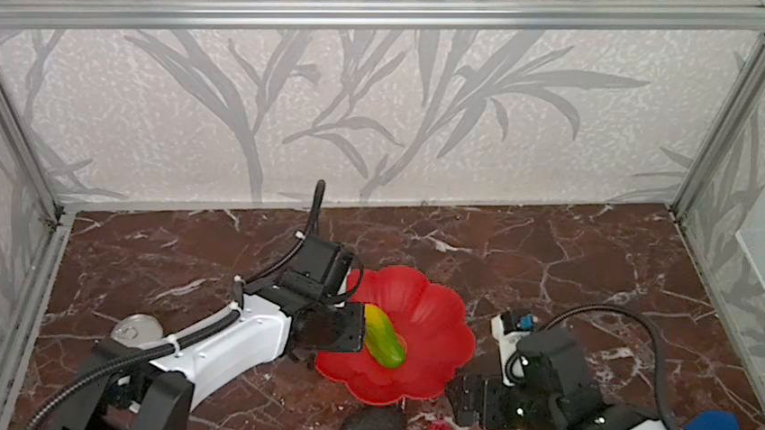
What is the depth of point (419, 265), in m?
1.15
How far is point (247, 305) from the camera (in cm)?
67.7
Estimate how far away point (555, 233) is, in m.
1.21
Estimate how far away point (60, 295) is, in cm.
111.4
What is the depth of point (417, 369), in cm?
102.6
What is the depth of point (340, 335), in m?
0.88
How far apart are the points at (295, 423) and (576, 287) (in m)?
0.53
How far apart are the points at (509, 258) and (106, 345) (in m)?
0.80
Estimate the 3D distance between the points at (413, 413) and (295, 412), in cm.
17.3
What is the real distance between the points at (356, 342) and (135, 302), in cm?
43.8
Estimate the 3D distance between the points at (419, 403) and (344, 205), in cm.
43.9
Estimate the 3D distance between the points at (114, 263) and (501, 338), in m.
0.68
